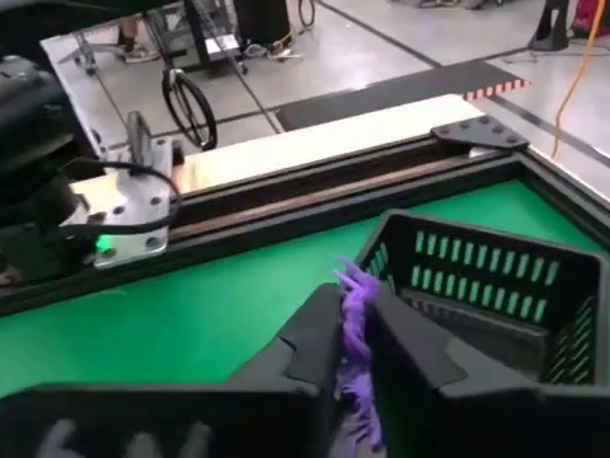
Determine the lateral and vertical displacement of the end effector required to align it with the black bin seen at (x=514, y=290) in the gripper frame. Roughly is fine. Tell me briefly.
You'd move 11 cm to the right and 6 cm down.
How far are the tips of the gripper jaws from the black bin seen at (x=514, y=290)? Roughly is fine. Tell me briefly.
roughly 17 cm
